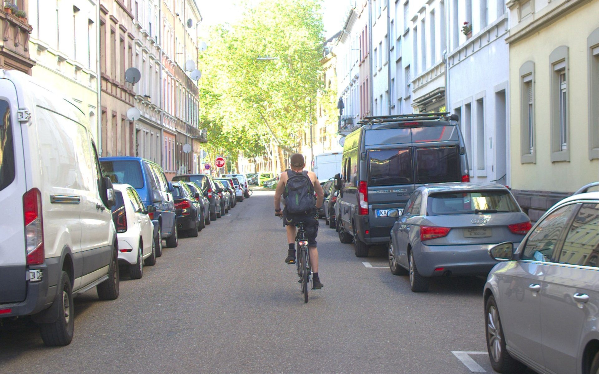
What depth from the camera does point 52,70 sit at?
2961 cm

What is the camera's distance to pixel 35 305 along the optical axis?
8.79 metres

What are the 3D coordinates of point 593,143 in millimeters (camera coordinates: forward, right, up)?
(18999, 5268, 698)

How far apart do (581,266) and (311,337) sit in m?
4.22

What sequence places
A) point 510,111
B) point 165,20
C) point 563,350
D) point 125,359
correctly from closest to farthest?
point 563,350
point 125,359
point 510,111
point 165,20

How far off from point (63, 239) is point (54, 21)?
70.5 ft

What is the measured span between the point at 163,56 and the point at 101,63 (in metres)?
18.1

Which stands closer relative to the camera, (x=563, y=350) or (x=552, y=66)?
(x=563, y=350)

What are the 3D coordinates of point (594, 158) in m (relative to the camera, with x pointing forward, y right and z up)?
(19.05, 5.28, 0.44)

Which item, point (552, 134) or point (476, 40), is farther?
point (476, 40)

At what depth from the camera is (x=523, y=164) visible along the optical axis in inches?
974

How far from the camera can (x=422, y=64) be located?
4233 cm

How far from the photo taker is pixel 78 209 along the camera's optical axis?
10.4m

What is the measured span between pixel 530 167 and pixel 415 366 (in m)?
16.0

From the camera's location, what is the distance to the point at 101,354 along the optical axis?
9.38 m

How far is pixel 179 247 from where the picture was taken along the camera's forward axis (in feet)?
77.0

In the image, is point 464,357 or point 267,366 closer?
point 267,366

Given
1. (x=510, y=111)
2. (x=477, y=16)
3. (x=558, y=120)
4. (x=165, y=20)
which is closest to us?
(x=558, y=120)

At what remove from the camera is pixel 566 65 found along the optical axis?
68.7 ft

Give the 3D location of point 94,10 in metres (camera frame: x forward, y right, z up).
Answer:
(36.13, -6.86, 5.82)

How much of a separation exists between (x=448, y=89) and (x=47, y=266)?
26150mm

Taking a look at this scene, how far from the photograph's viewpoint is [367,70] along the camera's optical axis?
69.7 meters

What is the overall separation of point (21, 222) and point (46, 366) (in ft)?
3.95
